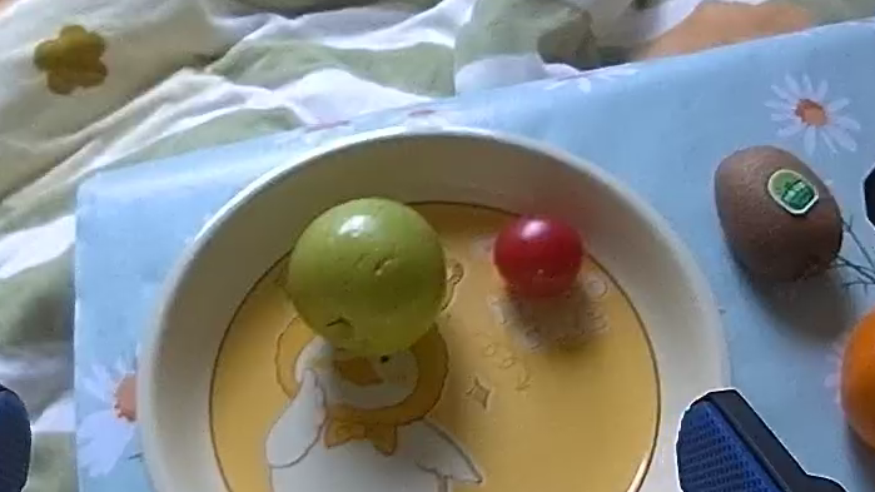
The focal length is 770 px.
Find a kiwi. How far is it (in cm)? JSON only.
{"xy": [776, 209], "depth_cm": 27.1}
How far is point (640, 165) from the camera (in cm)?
33.3
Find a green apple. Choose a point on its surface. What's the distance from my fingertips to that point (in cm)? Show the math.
Where the fingertips would meet: at (356, 371), depth ≈ 13.1 cm
Green apple: at (366, 271), depth ≈ 24.5 cm
Forward = object depth - fingertip depth = 24.5 - 13.1 = 11.4 cm
Right of the fingertips ≈ 0.3 cm
Down from the fingertips ≈ -0.3 cm
Distance = √(forward² + right² + down²) = √(11.4² + 0.3² + (-0.3)²) = 11.4 cm
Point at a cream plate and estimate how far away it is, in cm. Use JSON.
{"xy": [477, 491], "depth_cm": 24.3}
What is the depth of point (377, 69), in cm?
63.2
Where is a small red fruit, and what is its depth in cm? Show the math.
Position in the image: (540, 254)
Edges: (494, 249), (583, 264)
Size in the image = √((583 - 494)² + (264 - 249)²) = 90 px
Actual size ≈ 3.4 cm
Depth = focal length · actual size / size in the image = 770 · 3.4 / 90 = 29.1 cm
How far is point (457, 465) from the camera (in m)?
0.249
